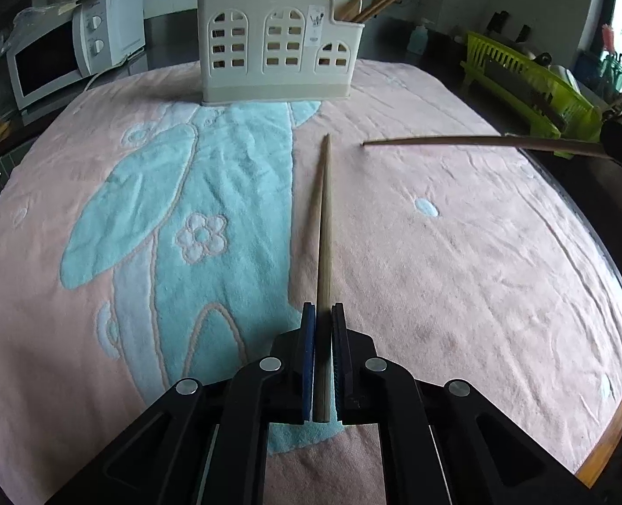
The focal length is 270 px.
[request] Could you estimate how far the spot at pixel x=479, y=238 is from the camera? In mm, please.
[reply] 192 mm
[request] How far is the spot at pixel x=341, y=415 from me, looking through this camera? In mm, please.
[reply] 67 mm
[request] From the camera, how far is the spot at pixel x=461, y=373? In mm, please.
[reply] 130 mm
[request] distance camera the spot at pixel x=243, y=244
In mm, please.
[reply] 168 mm
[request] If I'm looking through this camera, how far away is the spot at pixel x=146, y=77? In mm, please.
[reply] 360 mm
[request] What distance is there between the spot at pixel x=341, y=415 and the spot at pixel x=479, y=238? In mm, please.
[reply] 188 mm
